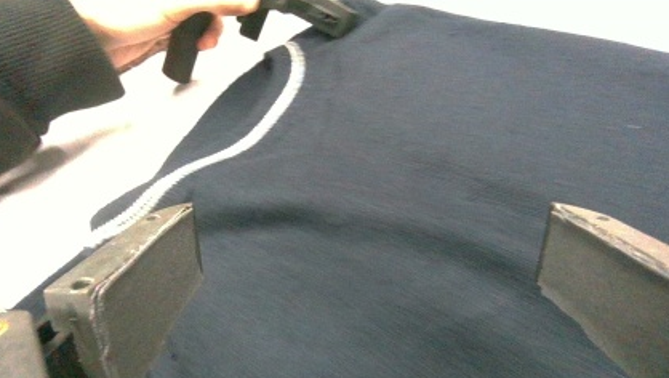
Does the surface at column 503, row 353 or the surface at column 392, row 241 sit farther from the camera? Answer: The surface at column 392, row 241
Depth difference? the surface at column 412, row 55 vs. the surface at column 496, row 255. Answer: Approximately 10.8 cm
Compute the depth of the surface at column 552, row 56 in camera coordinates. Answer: Approximately 23.2 cm
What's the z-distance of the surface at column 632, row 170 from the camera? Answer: Approximately 16.7 cm
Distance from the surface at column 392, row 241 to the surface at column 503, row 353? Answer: Approximately 6.2 cm
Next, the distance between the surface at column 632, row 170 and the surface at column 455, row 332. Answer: Approximately 12.2 cm
